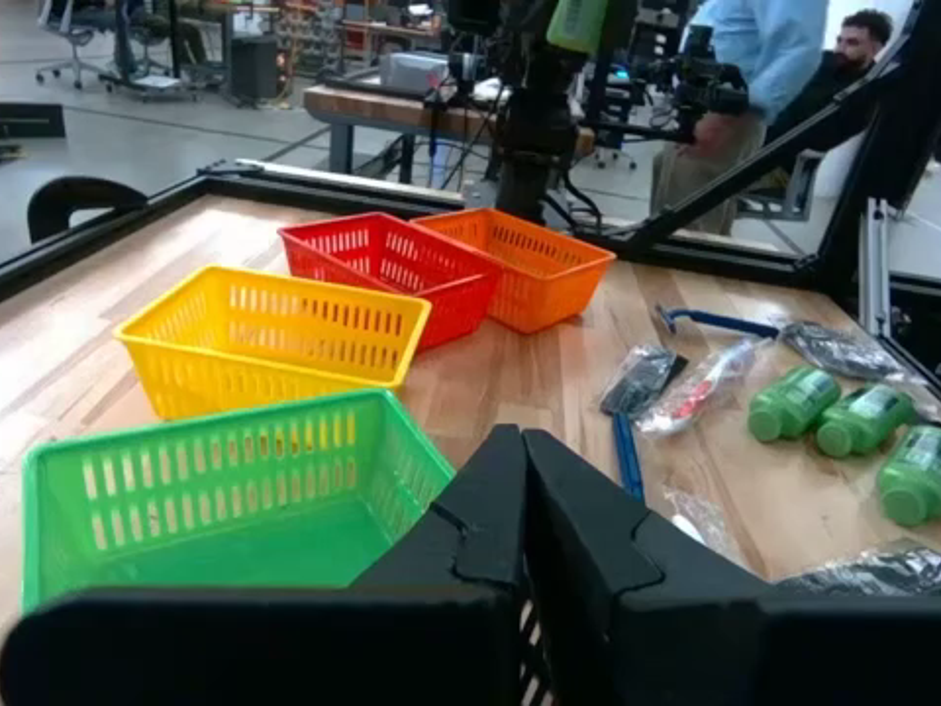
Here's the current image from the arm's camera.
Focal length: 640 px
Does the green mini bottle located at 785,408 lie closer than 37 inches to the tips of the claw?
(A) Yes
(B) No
(A)

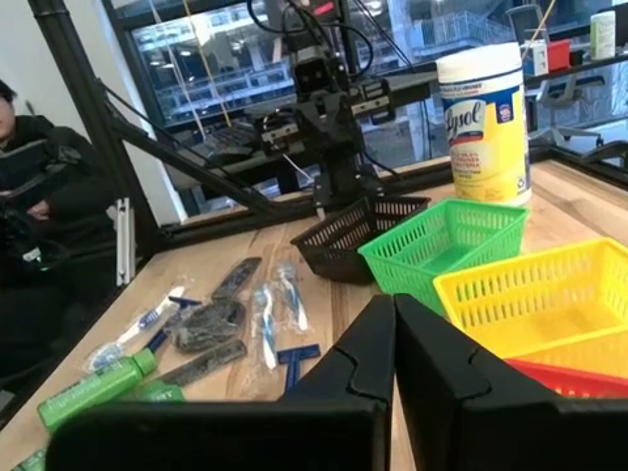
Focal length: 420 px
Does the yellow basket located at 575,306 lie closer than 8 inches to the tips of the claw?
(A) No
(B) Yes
(A)

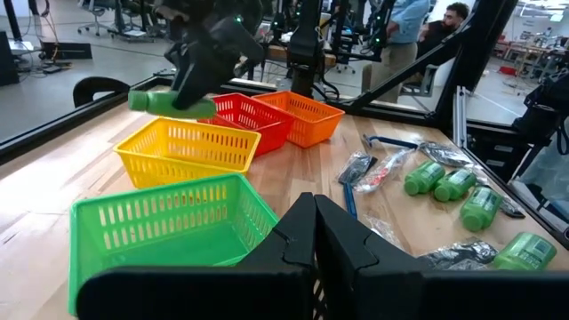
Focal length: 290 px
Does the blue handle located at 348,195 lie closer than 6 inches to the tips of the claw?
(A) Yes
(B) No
(B)

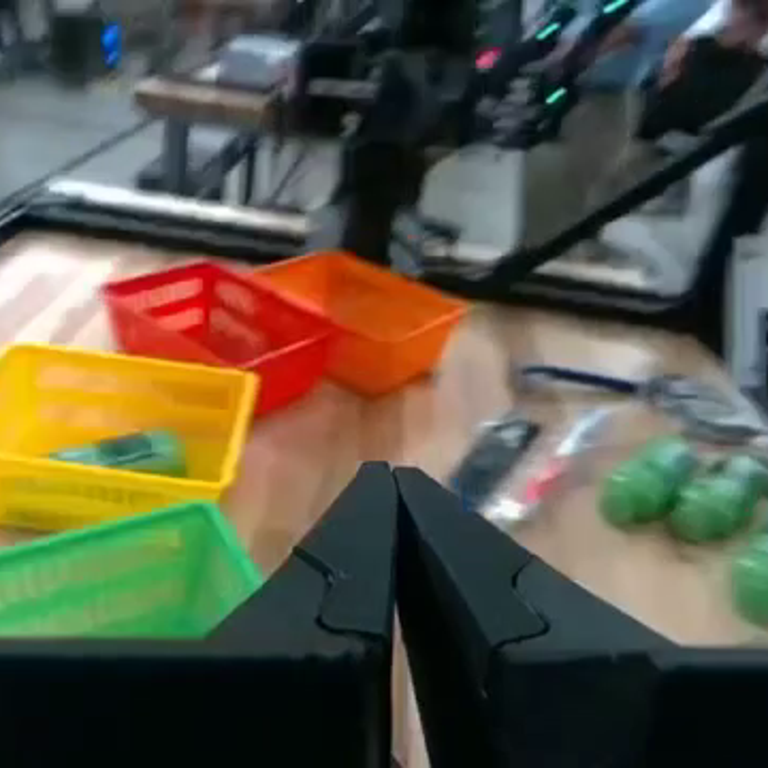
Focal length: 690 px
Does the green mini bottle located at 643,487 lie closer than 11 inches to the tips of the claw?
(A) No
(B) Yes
(A)

